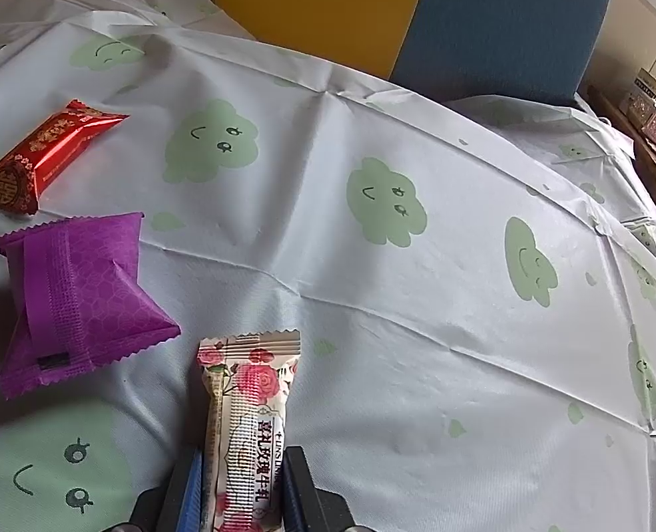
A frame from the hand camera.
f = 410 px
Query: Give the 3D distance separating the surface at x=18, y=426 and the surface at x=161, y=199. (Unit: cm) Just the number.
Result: 10.9
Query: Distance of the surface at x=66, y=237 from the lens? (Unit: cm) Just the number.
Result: 10.9
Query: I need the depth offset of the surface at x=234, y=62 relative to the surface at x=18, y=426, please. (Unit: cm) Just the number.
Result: 16.9
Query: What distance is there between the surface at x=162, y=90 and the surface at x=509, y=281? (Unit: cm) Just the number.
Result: 22.3
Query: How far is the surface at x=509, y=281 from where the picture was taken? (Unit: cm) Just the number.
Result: 21.2
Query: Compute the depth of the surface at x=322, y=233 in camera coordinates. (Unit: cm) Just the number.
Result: 18.1
